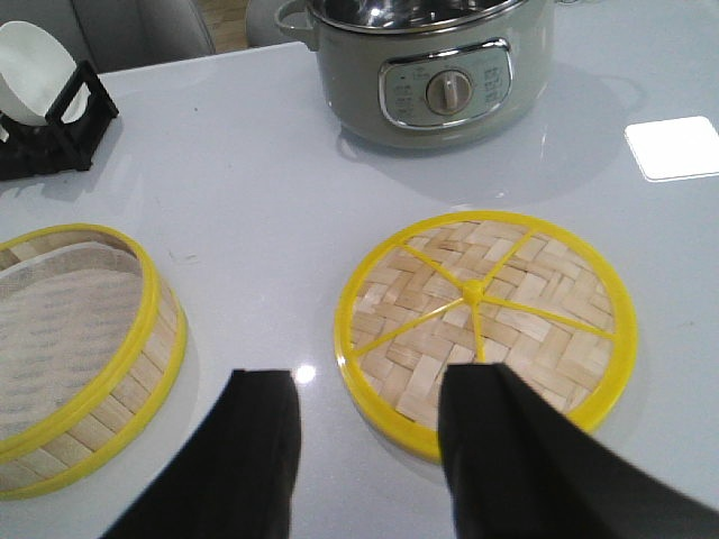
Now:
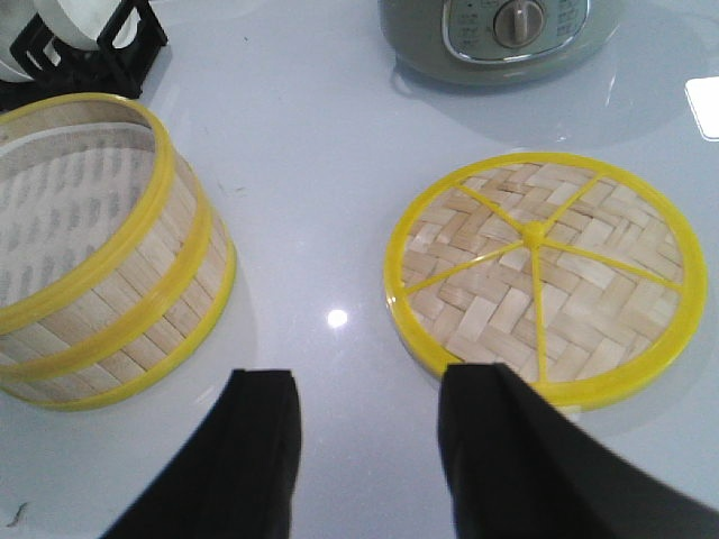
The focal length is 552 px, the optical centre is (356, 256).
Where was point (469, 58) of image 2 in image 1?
[406, 125]
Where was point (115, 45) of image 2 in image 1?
[64, 120]
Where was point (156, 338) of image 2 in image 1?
[103, 417]
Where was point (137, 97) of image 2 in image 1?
[87, 169]
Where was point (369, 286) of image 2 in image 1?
[320, 349]
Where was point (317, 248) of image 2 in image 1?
[268, 313]
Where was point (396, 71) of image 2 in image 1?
[341, 137]
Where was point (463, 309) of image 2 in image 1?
[411, 368]
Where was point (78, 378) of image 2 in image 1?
[22, 465]
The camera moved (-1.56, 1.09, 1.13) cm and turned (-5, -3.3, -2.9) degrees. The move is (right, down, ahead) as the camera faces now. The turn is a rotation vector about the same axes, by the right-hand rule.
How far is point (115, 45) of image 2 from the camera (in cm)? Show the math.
Match in image 1: (64, 120)
Lens distortion: small
Corrected for the turn = (64, 120) rotated by (5, 3.3, 2.9) degrees = (105, 58)
Disparity in y = 58 - 45 = 13 px
Pixels from centre = 58 - 256 = -198 px
Depth = (focal length * move down - pixels from centre * move ahead) / disparity = (552 * 1.09 - (-198) * 1.13) / 13 = (601.68 - (-223.74)) / 13 = 825.42 / 13 = 63.5 cm
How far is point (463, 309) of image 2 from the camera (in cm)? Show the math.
Match in image 1: (411, 368)
Lens distortion: small
Corrected for the turn = (411, 368) rotated by (5, 3.3, 2.9) degrees = (438, 323)
Disparity in x = 438 - 463 = -25 px
Pixels from centre = 438 - 356 = 82 px
Depth = (focal length * move right - pixels from centre * move ahead) / disparity = (552 * (-1.56) - 82 * 1.13) / (-25) = (-861.12 - 92.66) / (-25) = -953.78 / (-25) = 38.2 cm
